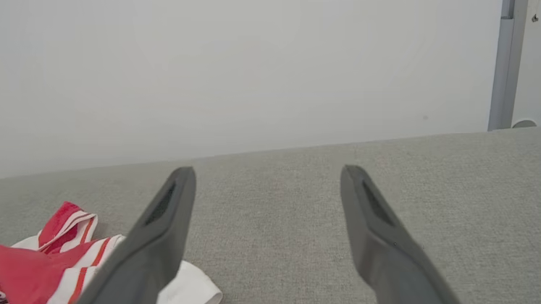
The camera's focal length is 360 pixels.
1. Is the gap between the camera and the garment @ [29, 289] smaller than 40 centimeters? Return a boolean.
True
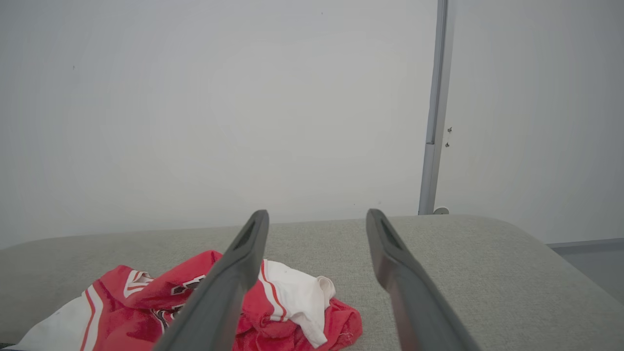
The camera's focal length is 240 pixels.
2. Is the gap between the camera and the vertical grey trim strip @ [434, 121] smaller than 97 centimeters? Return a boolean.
True
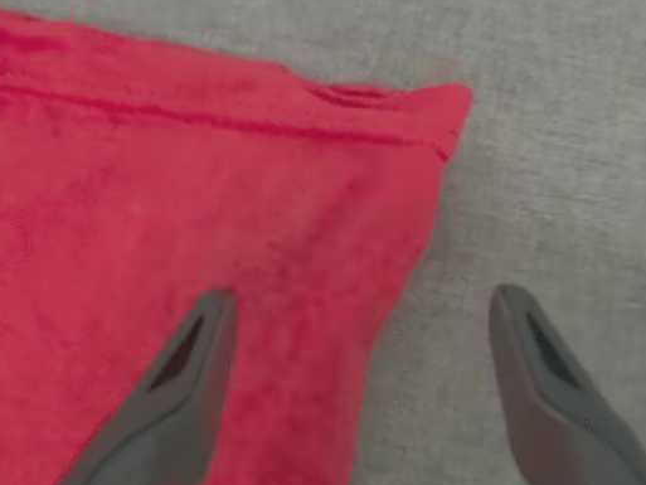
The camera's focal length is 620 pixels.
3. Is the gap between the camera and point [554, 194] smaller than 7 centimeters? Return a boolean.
False
